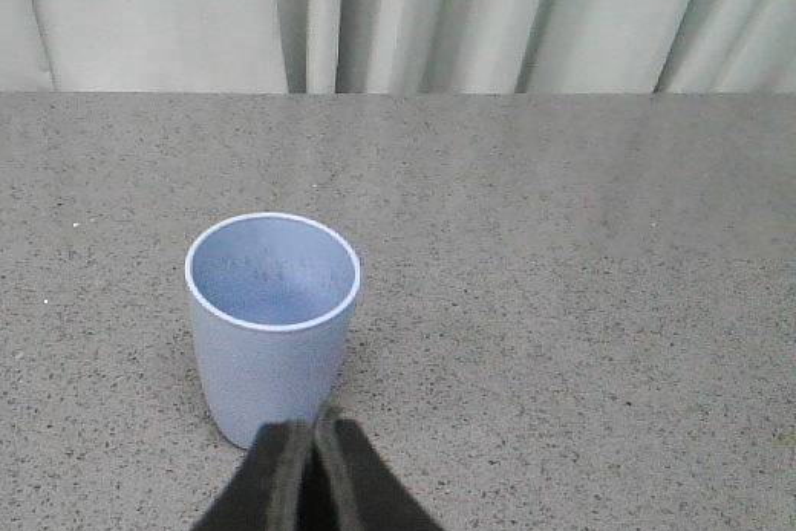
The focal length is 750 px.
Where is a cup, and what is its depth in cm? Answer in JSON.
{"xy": [273, 277], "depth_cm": 37.9}
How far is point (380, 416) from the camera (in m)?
0.407
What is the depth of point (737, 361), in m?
0.459
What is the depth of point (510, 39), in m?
0.660
